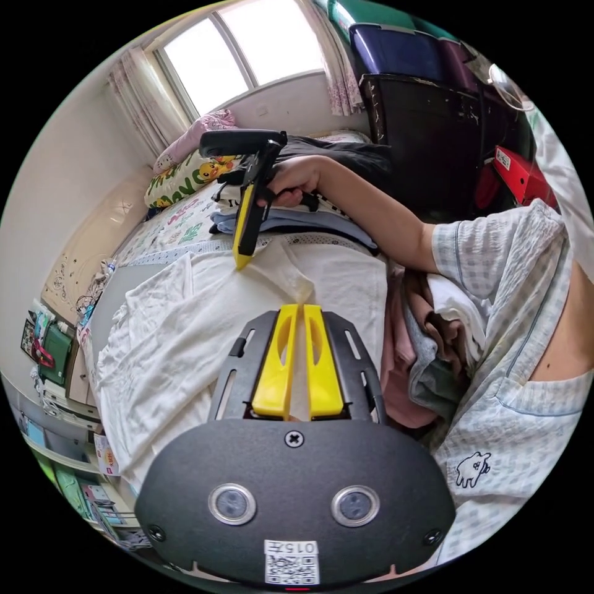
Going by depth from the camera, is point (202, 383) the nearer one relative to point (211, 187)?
Yes.
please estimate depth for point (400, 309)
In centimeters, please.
It's roughly 39.7 centimetres from the lens.
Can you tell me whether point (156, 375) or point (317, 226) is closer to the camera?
I'd say point (156, 375).
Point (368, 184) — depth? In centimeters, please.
Maybe 27.6 centimetres.
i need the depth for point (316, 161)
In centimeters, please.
Somewhere near 25.1 centimetres.
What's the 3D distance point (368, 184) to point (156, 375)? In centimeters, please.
My estimate is 54.0 centimetres.
